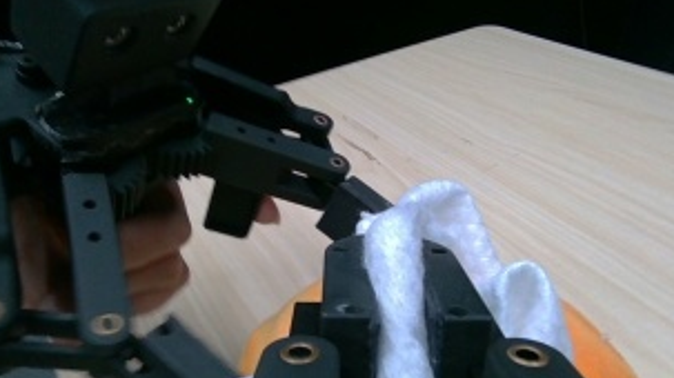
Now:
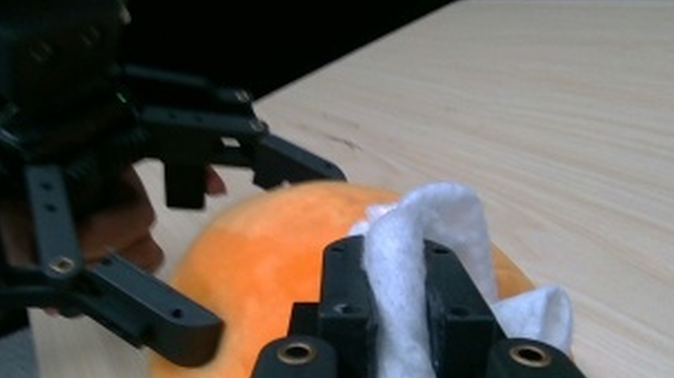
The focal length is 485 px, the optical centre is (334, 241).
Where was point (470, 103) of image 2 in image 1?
[485, 139]
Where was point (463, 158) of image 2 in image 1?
[474, 195]
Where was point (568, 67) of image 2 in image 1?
[578, 124]
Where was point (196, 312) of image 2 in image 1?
moved
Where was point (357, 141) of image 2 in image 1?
[374, 153]
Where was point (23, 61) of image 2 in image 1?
moved
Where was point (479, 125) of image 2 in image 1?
[491, 164]
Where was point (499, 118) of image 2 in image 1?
[510, 162]
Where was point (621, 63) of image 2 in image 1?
[625, 132]
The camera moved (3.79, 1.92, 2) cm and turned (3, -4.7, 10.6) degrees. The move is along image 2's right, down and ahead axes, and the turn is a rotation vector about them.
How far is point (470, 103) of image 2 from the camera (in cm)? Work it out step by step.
Same point in image 1: (485, 139)
Lens distortion: small
Corrected for the turn = (485, 139) rotated by (-3, 4.7, -10.6) degrees = (508, 133)
Shift in x = 508 - 470 = 38 px
Pixels from centre = 508 - 334 = 174 px
Depth = (focal length * move right - pixels from centre * move ahead) / shift = (485 * 3.79 - 174 * 2) / 38 = (1838.15 - 348) / 38 = 1490.15 / 38 = 39.2 cm
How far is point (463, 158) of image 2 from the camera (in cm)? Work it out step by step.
Same point in image 1: (474, 195)
Lens distortion: small
Corrected for the turn = (474, 195) rotated by (-3, 4.7, -10.6) degrees = (508, 190)
Shift in x = 508 - 463 = 45 px
Pixels from centre = 508 - 334 = 174 px
Depth = (focal length * move right - pixels from centre * move ahead) / shift = (485 * 3.79 - 174 * 2) / 45 = (1838.15 - 348) / 45 = 1490.15 / 45 = 33.1 cm
